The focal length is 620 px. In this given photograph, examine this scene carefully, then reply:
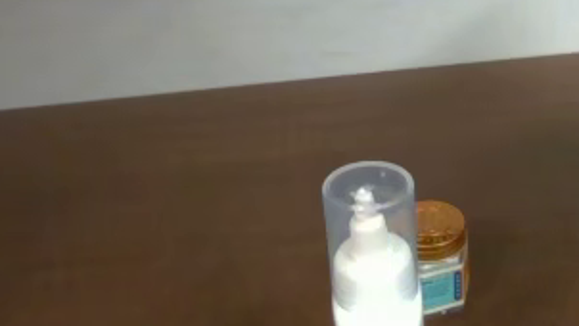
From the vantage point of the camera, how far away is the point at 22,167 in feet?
1.857

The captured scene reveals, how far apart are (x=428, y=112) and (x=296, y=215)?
170mm

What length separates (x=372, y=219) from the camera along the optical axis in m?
0.185

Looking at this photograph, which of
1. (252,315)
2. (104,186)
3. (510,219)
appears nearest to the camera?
(252,315)

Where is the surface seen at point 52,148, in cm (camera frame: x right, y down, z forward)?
(-20.6, -1.3, 59.0)

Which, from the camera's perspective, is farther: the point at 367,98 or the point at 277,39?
the point at 277,39

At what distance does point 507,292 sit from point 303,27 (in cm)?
36.1

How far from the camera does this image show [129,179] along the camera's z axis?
0.518 meters

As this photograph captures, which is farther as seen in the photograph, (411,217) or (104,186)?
(104,186)

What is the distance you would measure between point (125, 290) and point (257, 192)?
11.6 cm

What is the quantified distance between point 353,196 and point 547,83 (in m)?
0.420

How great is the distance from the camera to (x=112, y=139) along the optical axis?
0.586 m

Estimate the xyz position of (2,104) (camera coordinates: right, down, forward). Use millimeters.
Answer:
(-289, -61, 689)

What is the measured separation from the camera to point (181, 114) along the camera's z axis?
2.010 feet

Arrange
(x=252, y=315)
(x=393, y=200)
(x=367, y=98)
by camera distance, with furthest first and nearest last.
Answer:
(x=367, y=98) > (x=252, y=315) > (x=393, y=200)

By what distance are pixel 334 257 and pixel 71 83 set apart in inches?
21.07

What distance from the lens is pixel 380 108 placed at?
1.814 ft

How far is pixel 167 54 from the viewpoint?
25.26 inches

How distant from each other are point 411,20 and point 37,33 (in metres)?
0.363

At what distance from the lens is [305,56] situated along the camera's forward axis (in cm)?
62.7

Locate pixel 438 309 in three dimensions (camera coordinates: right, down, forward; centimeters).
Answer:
(7.9, 7.8, 32.6)

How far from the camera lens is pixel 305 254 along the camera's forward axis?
0.398m
